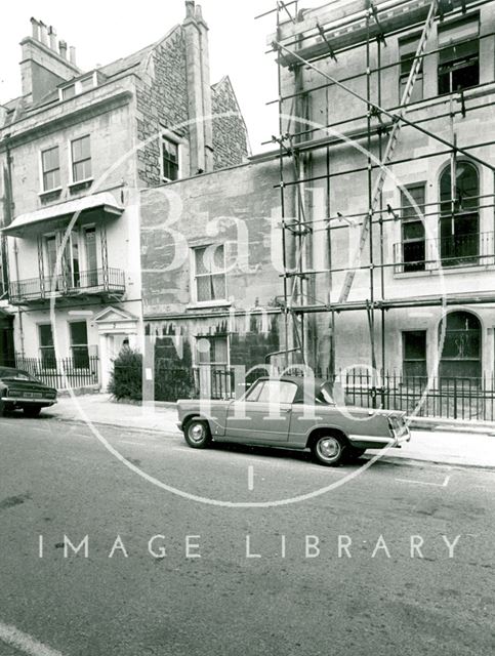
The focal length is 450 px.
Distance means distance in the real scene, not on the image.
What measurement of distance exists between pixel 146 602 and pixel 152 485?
293cm

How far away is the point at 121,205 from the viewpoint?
54.9ft

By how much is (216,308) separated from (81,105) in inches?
393

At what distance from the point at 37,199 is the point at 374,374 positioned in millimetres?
16170

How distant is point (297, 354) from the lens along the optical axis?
13.4m

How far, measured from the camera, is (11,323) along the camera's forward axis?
2059cm

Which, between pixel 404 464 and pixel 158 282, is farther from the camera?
pixel 158 282

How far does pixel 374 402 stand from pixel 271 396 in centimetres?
369

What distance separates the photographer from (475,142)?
1117cm

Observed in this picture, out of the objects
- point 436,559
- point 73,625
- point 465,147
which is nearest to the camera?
point 73,625

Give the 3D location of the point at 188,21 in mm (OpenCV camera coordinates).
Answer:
(-2511, -12969, 19078)

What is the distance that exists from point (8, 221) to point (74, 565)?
19.9 metres

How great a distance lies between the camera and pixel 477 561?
166 inches

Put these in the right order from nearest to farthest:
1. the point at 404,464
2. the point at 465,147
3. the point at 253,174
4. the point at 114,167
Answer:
1. the point at 404,464
2. the point at 465,147
3. the point at 253,174
4. the point at 114,167

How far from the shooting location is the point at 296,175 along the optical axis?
13188 mm

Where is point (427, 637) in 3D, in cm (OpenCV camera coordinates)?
(126, 215, 315)

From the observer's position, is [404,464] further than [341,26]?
No

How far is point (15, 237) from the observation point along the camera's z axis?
65.3 ft

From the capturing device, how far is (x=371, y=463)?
7750mm

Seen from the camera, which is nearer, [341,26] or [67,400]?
[341,26]

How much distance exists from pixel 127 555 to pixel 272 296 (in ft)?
33.6

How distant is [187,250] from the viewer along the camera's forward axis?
15562mm

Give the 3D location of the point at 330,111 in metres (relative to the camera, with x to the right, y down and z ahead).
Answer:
(2.42, -6.32, 13.17)
